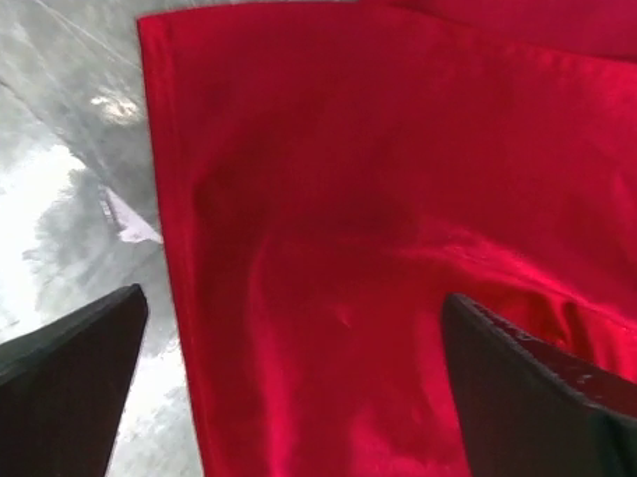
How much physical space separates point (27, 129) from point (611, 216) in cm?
20.5

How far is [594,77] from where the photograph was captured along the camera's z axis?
0.199 meters

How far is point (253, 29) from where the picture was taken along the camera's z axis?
0.169 m

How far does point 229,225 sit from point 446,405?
10.7cm

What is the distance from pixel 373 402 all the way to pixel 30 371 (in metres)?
0.137

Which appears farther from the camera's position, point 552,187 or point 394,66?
point 552,187

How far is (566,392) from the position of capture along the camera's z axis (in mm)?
82

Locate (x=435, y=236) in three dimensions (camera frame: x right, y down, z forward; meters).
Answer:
(0.041, -0.001, 0.191)

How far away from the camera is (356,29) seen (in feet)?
0.577

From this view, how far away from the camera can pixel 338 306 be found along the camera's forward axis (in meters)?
0.190

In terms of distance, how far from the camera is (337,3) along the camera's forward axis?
6.77 inches

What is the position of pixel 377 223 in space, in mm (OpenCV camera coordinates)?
(20, -5, 188)

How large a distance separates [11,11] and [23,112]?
0.092 feet

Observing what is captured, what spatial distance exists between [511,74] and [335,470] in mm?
159

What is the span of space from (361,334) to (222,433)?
6.3 cm

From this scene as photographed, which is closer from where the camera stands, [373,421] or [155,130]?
[155,130]

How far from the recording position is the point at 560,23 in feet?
0.633

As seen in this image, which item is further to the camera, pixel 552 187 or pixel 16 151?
pixel 552 187

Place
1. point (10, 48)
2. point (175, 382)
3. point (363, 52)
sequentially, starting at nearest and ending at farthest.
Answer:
1. point (10, 48)
2. point (363, 52)
3. point (175, 382)

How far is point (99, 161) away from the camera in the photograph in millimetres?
171

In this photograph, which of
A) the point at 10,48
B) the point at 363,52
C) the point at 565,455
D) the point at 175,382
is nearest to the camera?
the point at 565,455

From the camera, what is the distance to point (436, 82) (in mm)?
187

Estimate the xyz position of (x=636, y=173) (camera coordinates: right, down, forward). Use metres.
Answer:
(0.121, -0.025, 0.208)
